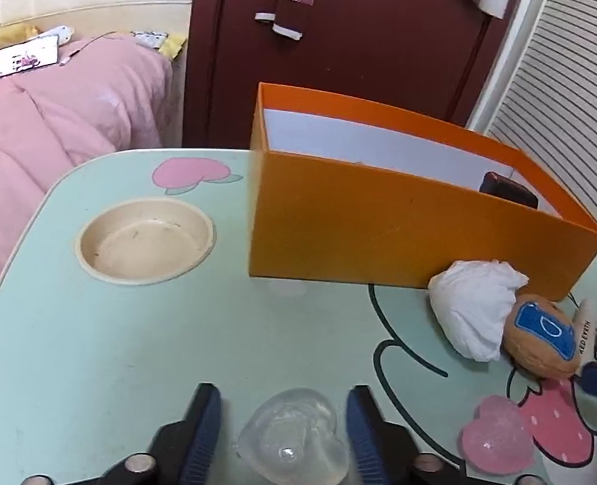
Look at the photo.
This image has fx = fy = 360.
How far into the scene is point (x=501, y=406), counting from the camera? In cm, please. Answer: 13.3
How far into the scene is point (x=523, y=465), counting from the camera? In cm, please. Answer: 10.8
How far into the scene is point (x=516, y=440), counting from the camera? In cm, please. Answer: 11.4
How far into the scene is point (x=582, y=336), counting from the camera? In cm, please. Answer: 17.6
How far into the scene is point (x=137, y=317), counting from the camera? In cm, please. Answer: 14.3
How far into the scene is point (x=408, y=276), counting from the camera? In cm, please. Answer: 18.6
